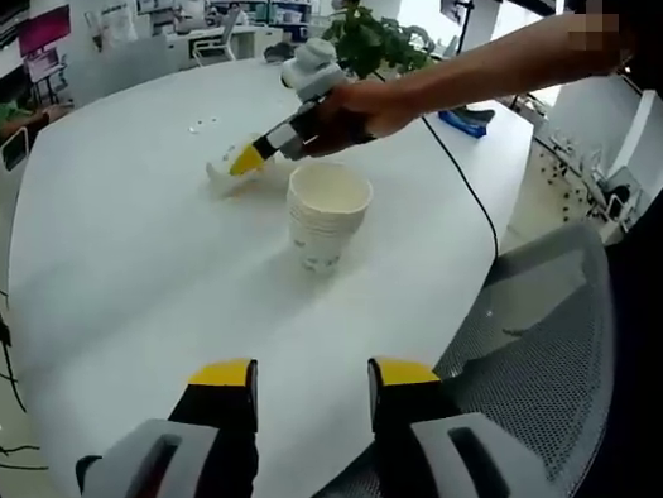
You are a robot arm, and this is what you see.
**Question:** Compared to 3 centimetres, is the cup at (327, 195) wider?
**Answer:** Yep

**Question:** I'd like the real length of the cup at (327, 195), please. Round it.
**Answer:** About 10 centimetres

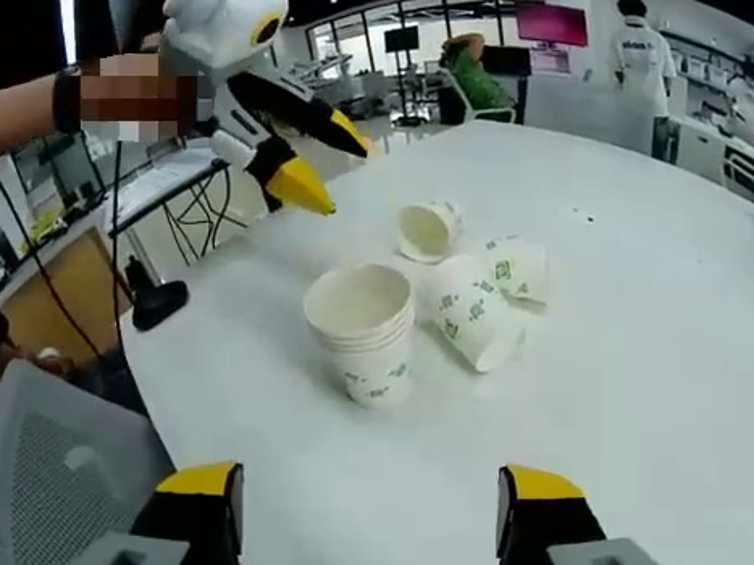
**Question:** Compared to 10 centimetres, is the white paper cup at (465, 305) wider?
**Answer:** Nope

